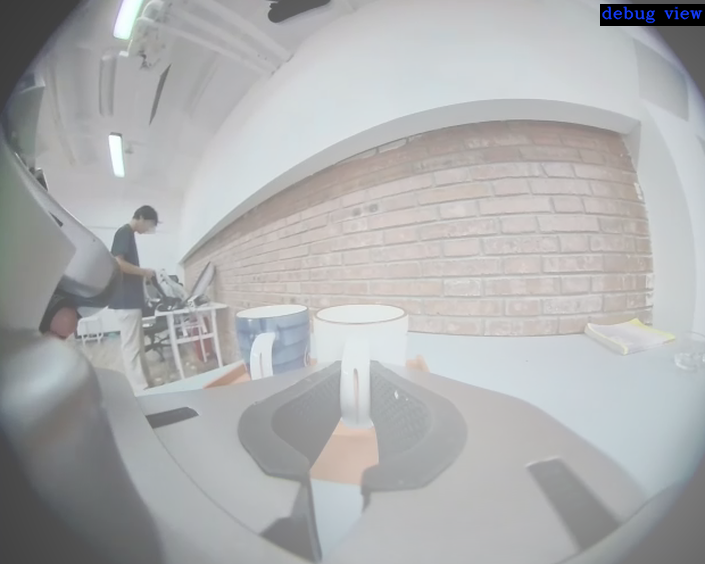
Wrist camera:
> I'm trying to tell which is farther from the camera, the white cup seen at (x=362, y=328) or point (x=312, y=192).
Point (x=312, y=192)
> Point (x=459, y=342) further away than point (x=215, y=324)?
No
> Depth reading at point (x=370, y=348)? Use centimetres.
Roughly 11.3 centimeters
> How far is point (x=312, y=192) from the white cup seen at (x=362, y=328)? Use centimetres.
Roughly 79.1 centimeters
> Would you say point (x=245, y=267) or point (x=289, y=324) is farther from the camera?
Point (x=245, y=267)
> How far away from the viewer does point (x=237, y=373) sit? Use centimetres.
Roughly 18.0 centimeters
